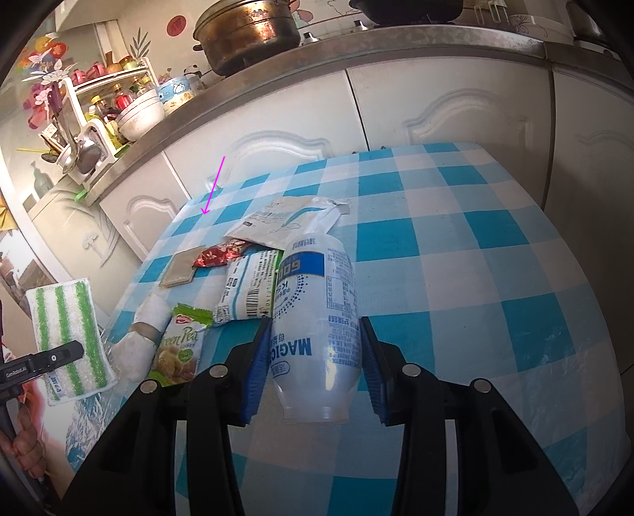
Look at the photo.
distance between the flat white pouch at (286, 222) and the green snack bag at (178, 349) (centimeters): 16.7
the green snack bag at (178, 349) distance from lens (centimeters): 16.9
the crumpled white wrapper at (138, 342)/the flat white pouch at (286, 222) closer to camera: crumpled white wrapper
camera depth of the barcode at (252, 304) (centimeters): 18.8
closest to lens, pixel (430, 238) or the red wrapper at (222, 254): pixel (430, 238)
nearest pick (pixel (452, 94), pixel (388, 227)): pixel (388, 227)
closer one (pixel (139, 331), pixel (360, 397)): pixel (360, 397)
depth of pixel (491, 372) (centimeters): 11.1
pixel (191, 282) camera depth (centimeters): 26.6
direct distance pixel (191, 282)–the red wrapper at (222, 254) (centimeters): 5.9
